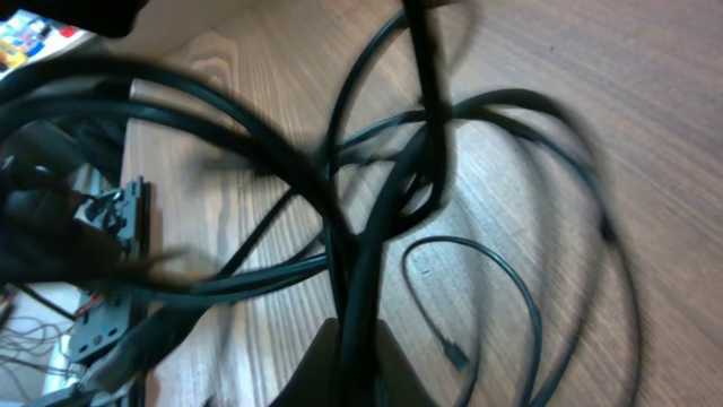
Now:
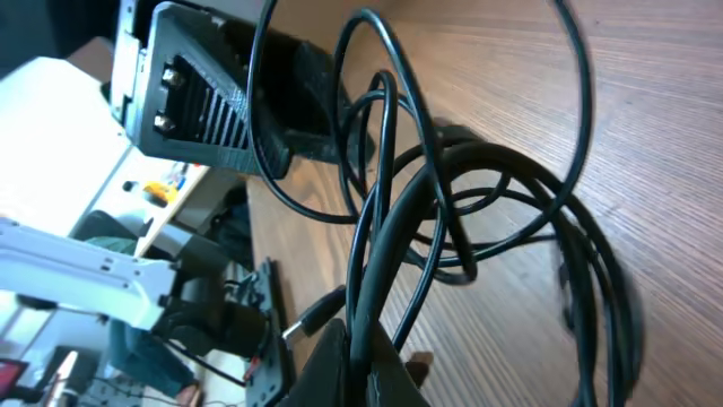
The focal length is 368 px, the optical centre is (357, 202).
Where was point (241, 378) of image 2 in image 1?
[71, 311]
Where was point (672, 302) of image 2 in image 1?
[548, 329]
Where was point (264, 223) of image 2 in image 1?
[145, 135]
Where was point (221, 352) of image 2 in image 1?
[51, 278]
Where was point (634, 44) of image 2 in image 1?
[579, 83]
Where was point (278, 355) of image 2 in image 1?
[130, 297]
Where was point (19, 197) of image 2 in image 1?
out of view
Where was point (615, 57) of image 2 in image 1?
[560, 88]
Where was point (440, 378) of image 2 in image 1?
hidden
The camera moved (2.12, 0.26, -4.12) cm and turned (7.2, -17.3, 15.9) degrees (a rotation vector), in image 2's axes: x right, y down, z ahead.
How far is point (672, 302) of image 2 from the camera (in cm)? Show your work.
Same point in image 1: (548, 329)
Lens distortion: small
With the camera's turn undone = (548, 329) rotated by (-7.2, 17.3, -15.9) degrees = (786, 330)
Shift in x = 786 - 672 = 114 px
Pixels from centre = 786 - 357 = 429 px
Depth = (focal length * move right - pixels from centre * move ahead) / shift = (368 * 2.12 - 429 * (-4.12)) / 114 = (780.16 - (-1767.48)) / 114 = 2547.64 / 114 = 22.3 cm
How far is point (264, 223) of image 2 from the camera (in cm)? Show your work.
Same point in image 1: (145, 135)
Lens distortion: small
With the camera's turn undone = (145, 135) rotated by (-7.2, 17.3, -15.9) degrees = (271, 226)
Shift in x = 271 - 264 = 7 px, too small to triangulate
Depth by eye ≈ 73.6 cm
